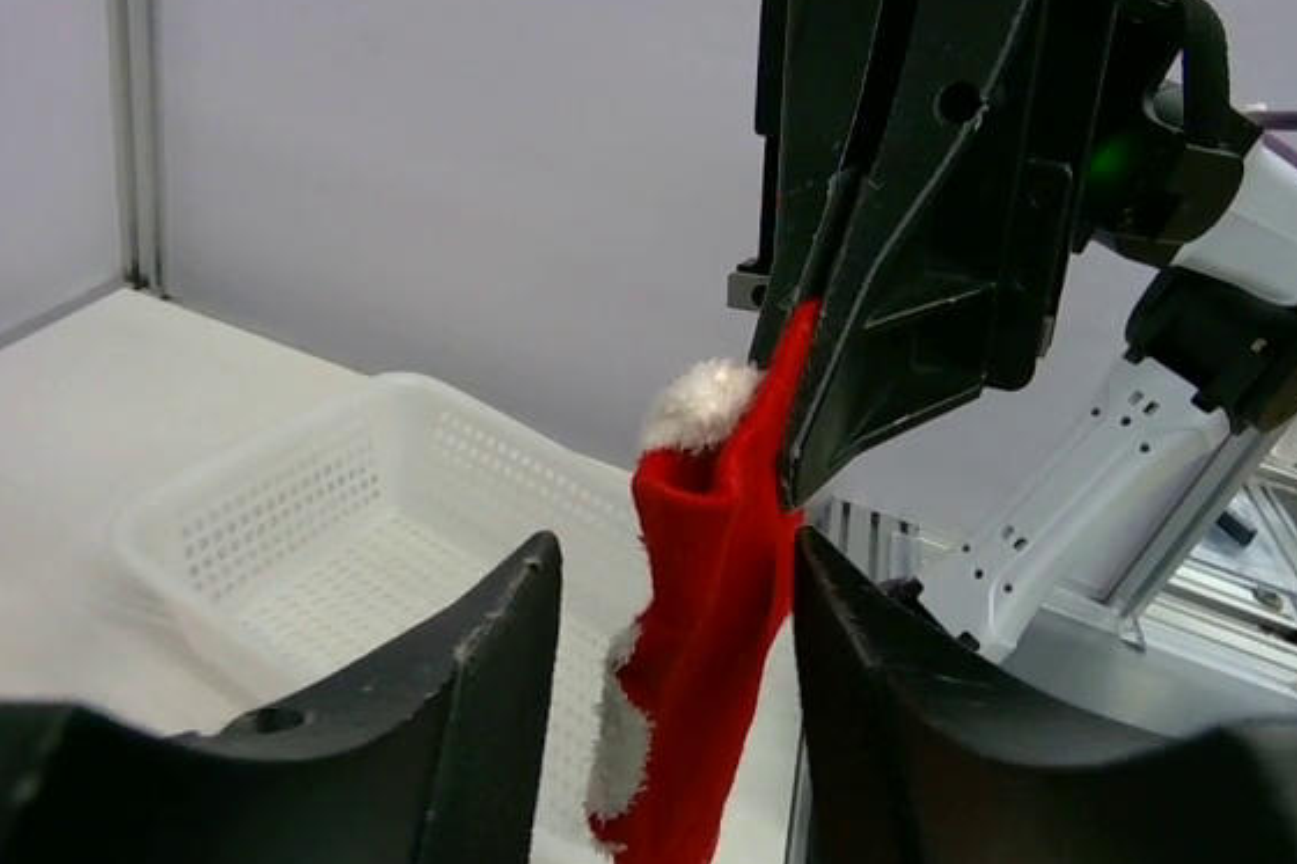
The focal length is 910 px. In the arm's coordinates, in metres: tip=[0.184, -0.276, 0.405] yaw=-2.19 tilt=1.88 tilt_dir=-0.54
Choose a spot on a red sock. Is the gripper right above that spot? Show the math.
Red sock: pixel (689, 663)
Where the gripper would land: (667, 547)
Offset right in the picture ~ 0.004 m
Offset up in the picture ~ -0.023 m
Picture right, in the arm's axes = (cos(yaw), sin(yaw)) = (cos(-2.19), sin(-2.19)) = (-0.580, -0.814)
Picture up, in the arm's axes = (-sin(yaw), cos(yaw)) = (0.814, -0.580)
Move = offset right * picture right + offset up * picture up = 0.004 * (-0.580, -0.814) + (-0.023) * (0.814, -0.580) = (-0.021, 0.010) m
New position = tip + move = (0.184, -0.276) + (-0.021, 0.010) = (0.163, -0.266) m
Length of the move = sqrt((-0.021)**2 + 0.010**2) = 0.023 m
Lined up (within 0.02 m)? 0.023 >= 0.02, so no
